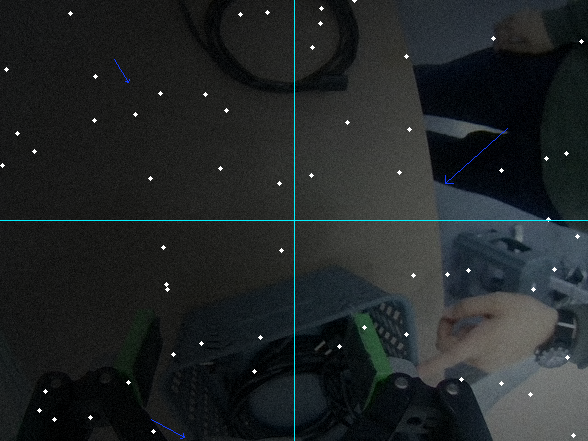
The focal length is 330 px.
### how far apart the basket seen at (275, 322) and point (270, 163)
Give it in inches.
6.4 in.

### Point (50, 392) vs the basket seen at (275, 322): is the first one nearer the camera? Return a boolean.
True

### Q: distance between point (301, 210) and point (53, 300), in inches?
12.2 in.

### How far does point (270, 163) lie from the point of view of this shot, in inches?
13.5 in.

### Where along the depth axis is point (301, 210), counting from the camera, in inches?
14.2 in.

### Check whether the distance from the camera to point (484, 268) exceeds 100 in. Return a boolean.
False

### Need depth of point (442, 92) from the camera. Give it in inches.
26.9 in.

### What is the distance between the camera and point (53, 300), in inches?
12.2 in.

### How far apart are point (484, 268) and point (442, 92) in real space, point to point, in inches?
45.0 in.

